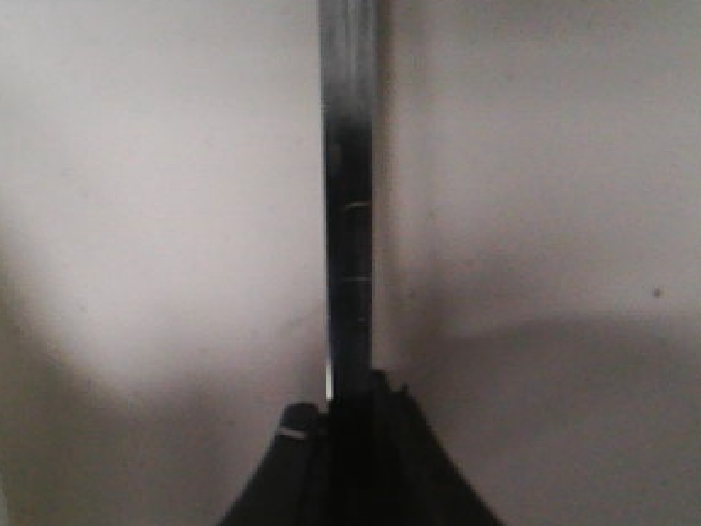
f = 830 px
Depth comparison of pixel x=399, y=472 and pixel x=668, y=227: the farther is pixel x=668, y=227.
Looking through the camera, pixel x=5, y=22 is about 12.5 centimetres away.
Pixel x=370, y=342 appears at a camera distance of 12.6 centimetres.
